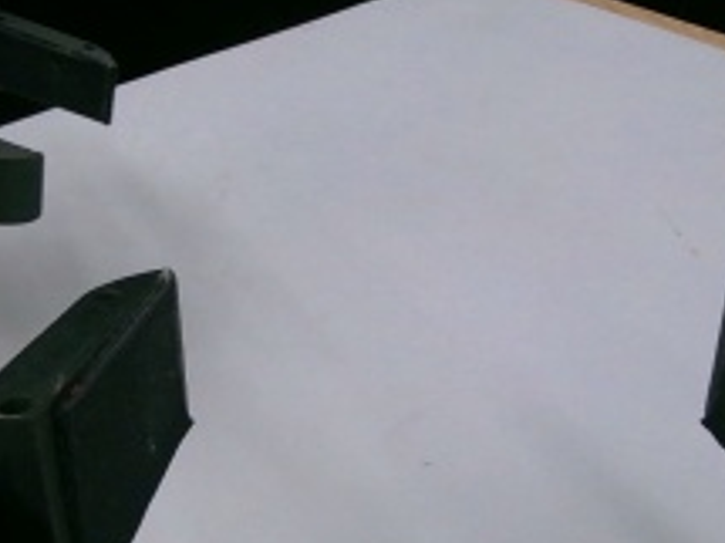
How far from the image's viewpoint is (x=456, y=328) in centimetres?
28.3

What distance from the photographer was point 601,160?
0.366 metres

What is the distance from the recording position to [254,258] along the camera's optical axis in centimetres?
32.8

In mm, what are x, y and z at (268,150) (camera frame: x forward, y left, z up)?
(397, 51, 66)

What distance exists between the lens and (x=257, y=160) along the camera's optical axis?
392mm

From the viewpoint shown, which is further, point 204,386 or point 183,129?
point 183,129

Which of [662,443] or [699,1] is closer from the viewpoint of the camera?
[662,443]

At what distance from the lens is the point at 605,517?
216 mm

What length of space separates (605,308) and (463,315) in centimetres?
5.6

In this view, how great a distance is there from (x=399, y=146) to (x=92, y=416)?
1.091 ft

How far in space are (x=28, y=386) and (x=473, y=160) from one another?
1.071ft

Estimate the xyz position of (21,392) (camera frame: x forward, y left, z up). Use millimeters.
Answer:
(68, 32, -11)

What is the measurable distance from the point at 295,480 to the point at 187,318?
95 mm

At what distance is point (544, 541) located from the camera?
0.212 meters

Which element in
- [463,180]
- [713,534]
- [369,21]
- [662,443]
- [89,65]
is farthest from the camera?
[369,21]

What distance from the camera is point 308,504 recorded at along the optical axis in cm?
22.9

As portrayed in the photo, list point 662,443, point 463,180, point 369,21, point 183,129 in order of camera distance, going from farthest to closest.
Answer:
point 369,21 → point 183,129 → point 463,180 → point 662,443

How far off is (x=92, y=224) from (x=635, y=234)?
0.838 feet

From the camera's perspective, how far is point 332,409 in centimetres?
25.7

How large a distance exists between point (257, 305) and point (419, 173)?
116 millimetres

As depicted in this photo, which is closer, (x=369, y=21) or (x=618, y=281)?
(x=618, y=281)

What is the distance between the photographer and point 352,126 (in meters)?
0.412

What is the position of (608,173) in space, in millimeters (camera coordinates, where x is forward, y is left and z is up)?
(355, -121, 48)
